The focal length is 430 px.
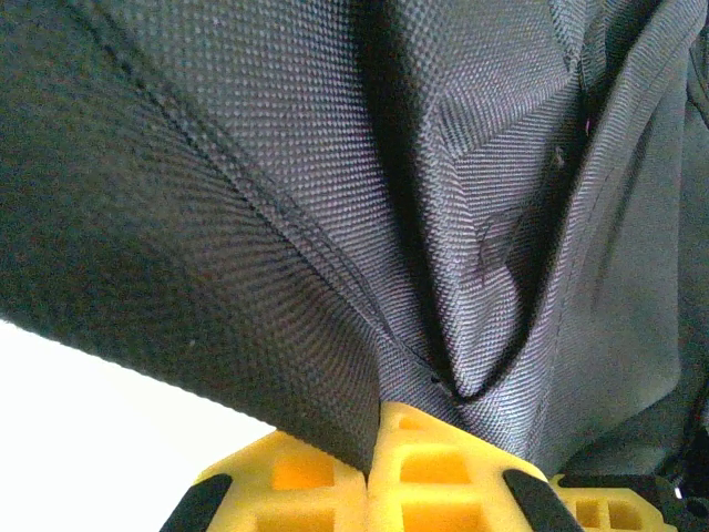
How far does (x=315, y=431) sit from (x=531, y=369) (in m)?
0.074

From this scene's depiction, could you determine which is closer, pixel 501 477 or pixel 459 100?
pixel 501 477

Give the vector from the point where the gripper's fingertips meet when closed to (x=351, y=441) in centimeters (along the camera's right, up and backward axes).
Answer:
(-0.3, 0.5, 2.1)

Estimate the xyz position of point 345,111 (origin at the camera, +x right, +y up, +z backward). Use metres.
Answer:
(-0.002, 0.029, -0.080)

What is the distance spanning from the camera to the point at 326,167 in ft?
0.256

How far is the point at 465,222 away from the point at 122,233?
0.073m

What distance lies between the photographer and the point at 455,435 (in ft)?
0.245

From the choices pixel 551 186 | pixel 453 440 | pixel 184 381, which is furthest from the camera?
pixel 551 186

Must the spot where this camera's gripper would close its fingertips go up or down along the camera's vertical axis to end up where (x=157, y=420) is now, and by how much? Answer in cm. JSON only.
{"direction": "down", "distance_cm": 2.3}

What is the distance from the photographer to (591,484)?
0.166m

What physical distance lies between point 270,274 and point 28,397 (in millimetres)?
117

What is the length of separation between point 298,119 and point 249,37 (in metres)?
0.014

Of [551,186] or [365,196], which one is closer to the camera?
[365,196]

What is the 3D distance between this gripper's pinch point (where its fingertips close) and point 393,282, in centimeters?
3.2

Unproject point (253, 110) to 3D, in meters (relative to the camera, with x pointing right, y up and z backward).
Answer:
(-0.016, 0.024, -0.065)

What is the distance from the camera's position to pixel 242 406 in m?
0.058

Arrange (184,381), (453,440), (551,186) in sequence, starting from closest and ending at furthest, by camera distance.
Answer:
(184,381), (453,440), (551,186)

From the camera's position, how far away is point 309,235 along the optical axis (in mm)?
75

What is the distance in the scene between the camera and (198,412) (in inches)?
6.72

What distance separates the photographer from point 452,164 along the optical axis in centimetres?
9.2

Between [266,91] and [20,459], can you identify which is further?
[20,459]

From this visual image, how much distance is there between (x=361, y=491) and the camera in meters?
0.061

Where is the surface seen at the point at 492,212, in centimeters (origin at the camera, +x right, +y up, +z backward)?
(3.4, 1.4, -11.0)

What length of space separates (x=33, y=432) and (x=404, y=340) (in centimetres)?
12.3

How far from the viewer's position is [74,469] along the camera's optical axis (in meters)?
0.145

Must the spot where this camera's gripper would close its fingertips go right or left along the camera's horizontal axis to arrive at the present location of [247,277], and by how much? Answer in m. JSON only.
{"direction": "left", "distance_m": 0.018}

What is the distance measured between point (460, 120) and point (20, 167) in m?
0.074
